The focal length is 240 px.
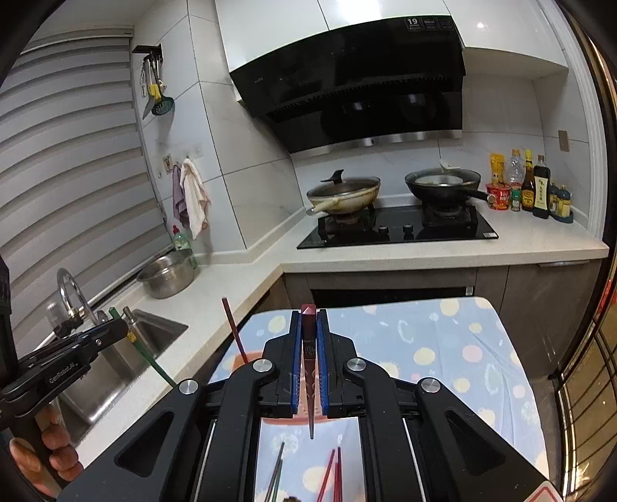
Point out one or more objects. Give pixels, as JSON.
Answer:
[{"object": "dark red chopstick", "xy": [309, 348]}]

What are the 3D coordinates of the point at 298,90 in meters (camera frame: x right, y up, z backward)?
(-0.045, 0.660, -0.764)

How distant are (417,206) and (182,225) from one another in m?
1.074

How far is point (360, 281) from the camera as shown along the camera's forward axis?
78.2cm

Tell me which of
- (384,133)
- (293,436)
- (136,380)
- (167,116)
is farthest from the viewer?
(384,133)

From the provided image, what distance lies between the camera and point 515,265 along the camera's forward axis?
0.543 meters

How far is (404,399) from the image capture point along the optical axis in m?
0.062

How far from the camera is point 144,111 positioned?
626 millimetres

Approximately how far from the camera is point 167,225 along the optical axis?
1031 millimetres

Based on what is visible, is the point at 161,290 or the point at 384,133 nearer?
the point at 161,290

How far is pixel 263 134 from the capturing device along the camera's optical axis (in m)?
1.019

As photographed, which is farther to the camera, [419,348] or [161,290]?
[161,290]

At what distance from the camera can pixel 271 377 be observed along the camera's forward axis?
0.231 ft

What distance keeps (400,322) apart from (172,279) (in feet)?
2.603

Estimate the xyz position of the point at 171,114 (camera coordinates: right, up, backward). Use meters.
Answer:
(-0.575, 0.598, -0.732)

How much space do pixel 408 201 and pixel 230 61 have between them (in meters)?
1.076

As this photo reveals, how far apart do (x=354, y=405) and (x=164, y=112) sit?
42.66 inches

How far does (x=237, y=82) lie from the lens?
75.4cm
